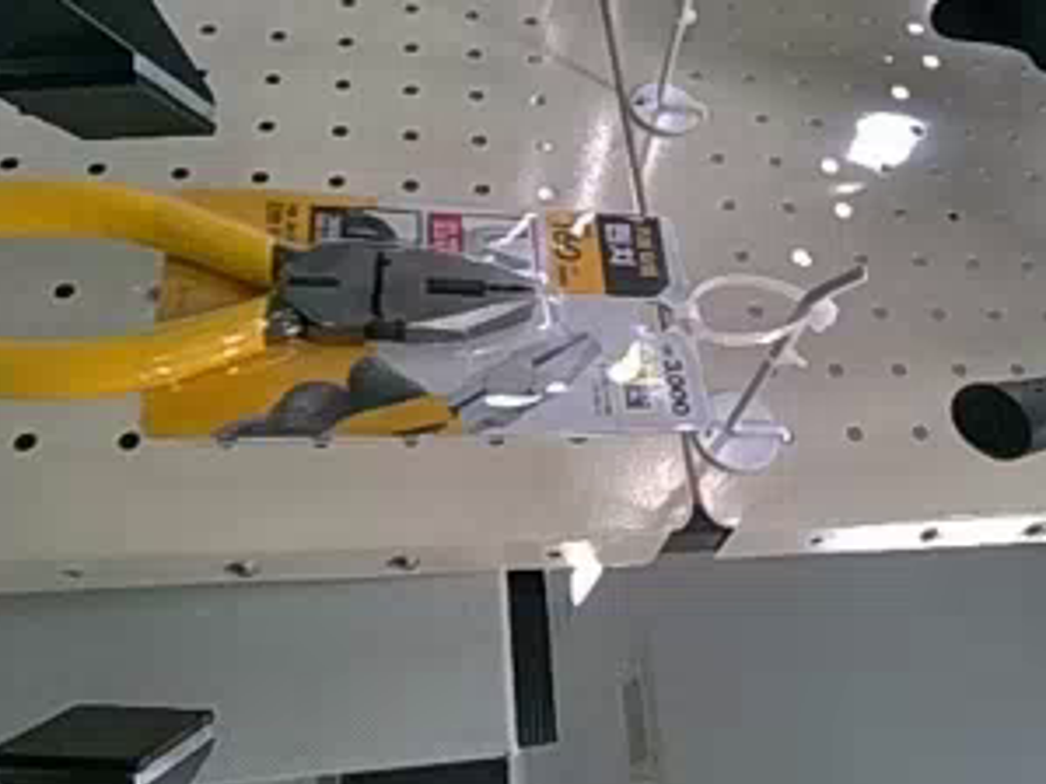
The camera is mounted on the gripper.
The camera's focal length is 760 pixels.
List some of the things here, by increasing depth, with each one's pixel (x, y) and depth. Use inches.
- metal pegboard hook: [743, 435], 11.0 in
- metal pegboard hook: [662, 106], 14.1 in

